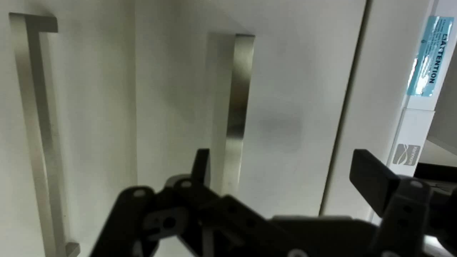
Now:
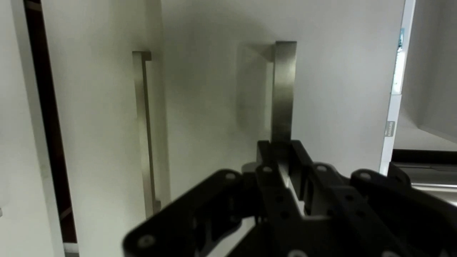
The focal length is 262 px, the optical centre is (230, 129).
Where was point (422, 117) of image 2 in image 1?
[435, 129]
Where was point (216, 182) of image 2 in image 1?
on the gripper
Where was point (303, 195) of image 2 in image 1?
on the gripper
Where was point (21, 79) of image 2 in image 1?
out of view
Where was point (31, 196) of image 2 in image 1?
out of view
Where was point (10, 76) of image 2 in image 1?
out of view
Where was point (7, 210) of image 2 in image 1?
out of view
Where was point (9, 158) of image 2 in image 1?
out of view
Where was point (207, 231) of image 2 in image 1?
on the gripper
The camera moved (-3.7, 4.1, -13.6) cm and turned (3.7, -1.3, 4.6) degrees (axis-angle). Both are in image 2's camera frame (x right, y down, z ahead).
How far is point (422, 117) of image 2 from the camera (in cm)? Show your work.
In image 1: (435, 129)
Lens distortion: small
Corrected for the turn = (435, 129) rotated by (-3.7, 1.3, -4.6) degrees = (445, 129)
Parallax in x = 445 − 422 = 23 px
Pixels from centre = 445 − 230 = 215 px
Depth = (focal length × move right − pixels from centre × move ahead) ÷ parallax = (262 × (-3.7) − 215 × (-13.6)) ÷ 23 = (-969.4 − (-2924)) ÷ 23 = 1954.6 ÷ 23 = 85.0 cm
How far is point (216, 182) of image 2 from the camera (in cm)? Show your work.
In image 1: it moves with the camera, so can't triangulate
Depth ≈ 11.5 cm
